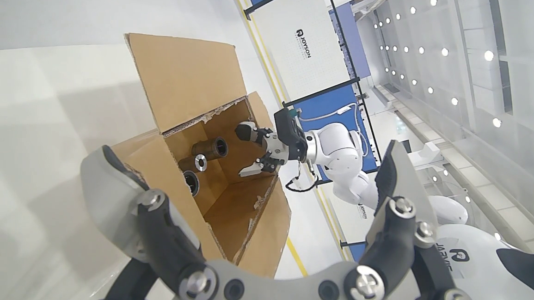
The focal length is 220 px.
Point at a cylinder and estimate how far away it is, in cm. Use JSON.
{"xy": [214, 148], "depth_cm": 51.0}
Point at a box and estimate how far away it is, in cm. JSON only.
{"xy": [192, 80], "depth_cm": 33.2}
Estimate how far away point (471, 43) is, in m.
4.994
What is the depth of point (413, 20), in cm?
670.5
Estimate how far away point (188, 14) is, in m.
1.743
